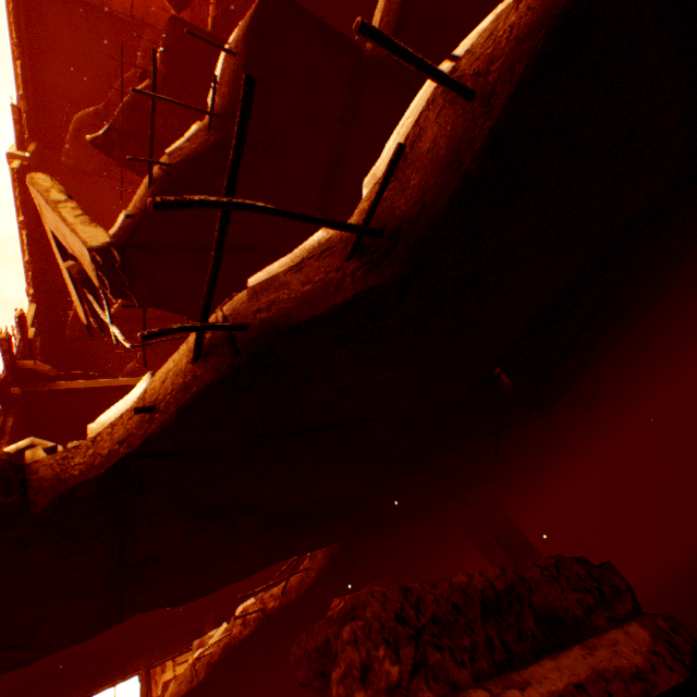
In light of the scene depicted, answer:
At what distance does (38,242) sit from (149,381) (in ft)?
53.6

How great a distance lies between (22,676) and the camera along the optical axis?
845 cm

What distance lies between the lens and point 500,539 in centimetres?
505

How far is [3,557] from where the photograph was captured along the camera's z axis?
1.94 metres

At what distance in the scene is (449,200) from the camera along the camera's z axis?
4.22 ft

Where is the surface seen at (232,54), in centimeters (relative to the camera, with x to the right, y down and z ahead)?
(-108, -275, 326)

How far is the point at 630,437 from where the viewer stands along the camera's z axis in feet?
32.9

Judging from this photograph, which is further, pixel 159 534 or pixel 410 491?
pixel 410 491

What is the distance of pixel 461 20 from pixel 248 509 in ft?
18.8

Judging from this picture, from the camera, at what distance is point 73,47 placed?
41.9 ft

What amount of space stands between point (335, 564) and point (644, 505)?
32.6ft

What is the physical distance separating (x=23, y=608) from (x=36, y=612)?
125mm

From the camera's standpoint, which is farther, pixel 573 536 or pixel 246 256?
pixel 573 536

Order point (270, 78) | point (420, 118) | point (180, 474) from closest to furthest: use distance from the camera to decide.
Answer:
point (420, 118), point (180, 474), point (270, 78)

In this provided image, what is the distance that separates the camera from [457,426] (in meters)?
3.29

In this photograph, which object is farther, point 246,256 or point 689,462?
point 689,462

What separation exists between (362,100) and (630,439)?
37.0ft

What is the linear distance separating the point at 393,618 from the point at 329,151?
4812 millimetres

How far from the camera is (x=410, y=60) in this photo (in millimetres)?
1000

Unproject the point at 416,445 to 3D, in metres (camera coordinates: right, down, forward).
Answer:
(0.69, 0.99, 3.53)

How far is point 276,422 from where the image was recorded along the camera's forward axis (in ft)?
6.63

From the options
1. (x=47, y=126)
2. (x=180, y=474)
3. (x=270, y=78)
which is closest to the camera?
(x=180, y=474)

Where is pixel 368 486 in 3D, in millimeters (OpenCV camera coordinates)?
(222, 1516, 3836)
